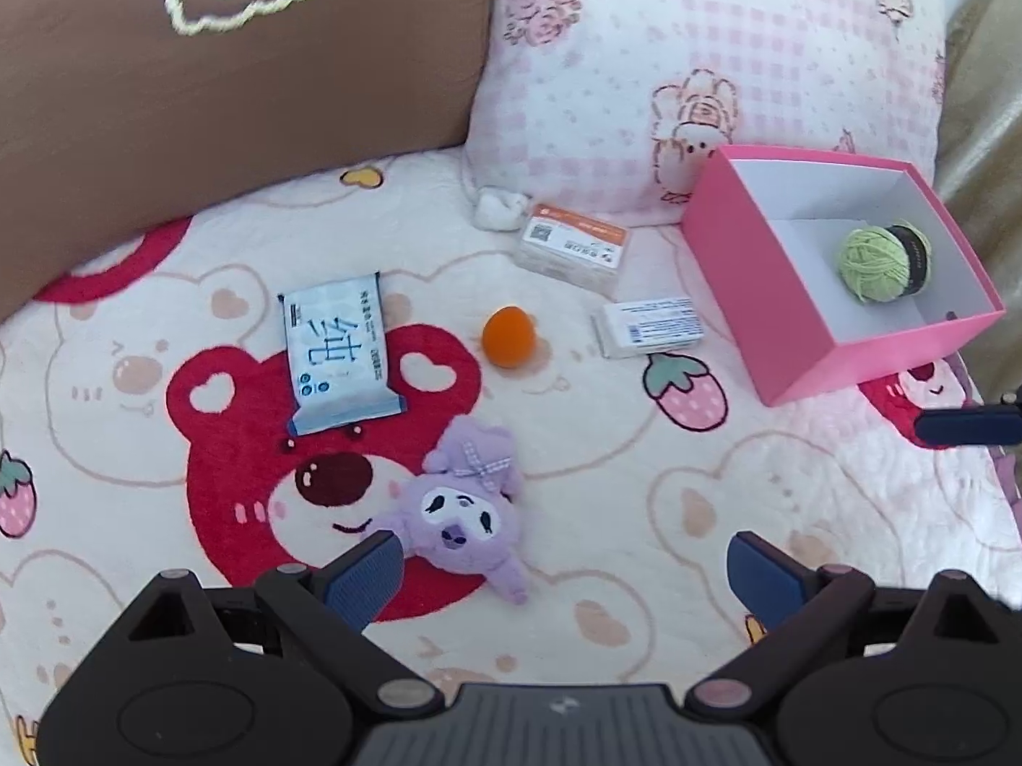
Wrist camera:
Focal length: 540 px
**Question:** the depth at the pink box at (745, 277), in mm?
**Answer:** In this image, the depth of the pink box at (745, 277) is roughly 419 millimeters.

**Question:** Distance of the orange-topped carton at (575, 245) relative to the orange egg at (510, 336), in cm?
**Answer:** The estimated distance from the orange-topped carton at (575, 245) to the orange egg at (510, 336) is 10.3 centimeters.

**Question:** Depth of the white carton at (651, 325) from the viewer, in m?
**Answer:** Relative to the camera, the white carton at (651, 325) sits at a depth of 0.422 meters.

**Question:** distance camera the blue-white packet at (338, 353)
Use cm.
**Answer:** The depth of the blue-white packet at (338, 353) is 35.9 centimeters.

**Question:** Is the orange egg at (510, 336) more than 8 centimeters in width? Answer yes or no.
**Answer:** No

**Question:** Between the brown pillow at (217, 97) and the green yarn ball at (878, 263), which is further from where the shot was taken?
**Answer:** Checking the green yarn ball at (878, 263) against the brown pillow at (217, 97), the farther from the camera turns out to be the green yarn ball.

